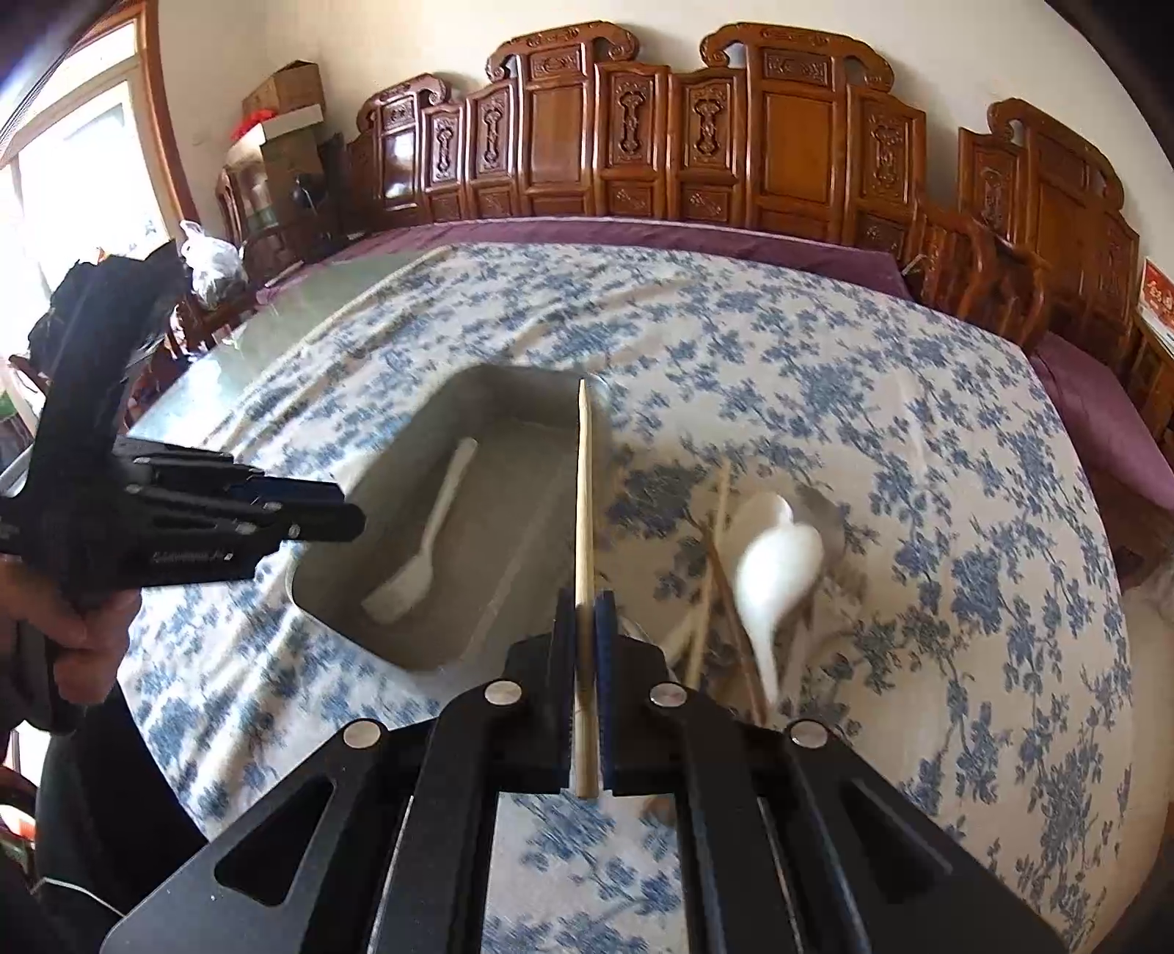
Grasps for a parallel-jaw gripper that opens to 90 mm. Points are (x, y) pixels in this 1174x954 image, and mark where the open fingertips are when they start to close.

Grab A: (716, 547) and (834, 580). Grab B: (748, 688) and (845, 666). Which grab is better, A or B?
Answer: A

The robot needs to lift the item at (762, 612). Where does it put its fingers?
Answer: [[689, 587], [838, 556]]

